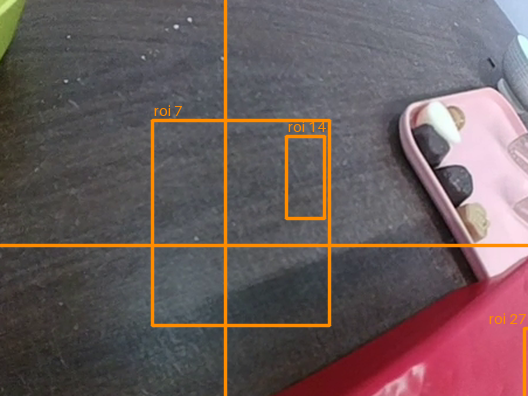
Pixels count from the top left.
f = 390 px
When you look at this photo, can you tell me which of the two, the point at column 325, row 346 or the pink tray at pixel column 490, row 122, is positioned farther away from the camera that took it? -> The pink tray at pixel column 490, row 122.
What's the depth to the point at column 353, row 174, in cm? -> About 21.4 centimeters.
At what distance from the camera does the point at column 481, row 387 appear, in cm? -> About 10.7 centimeters.
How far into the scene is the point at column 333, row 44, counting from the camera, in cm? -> About 26.5 centimeters.
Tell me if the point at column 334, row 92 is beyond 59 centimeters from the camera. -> No.
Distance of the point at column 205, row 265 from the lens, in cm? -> About 15.5 centimeters.
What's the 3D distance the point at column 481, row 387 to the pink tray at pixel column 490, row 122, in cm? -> About 29.9 centimeters.
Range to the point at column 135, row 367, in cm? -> About 12.6 centimeters.
